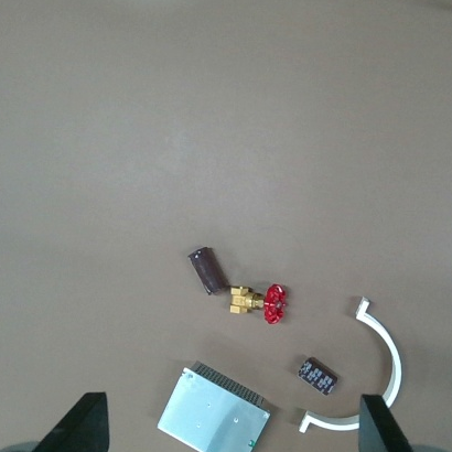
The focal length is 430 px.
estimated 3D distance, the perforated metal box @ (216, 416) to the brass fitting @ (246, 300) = 0.161 m
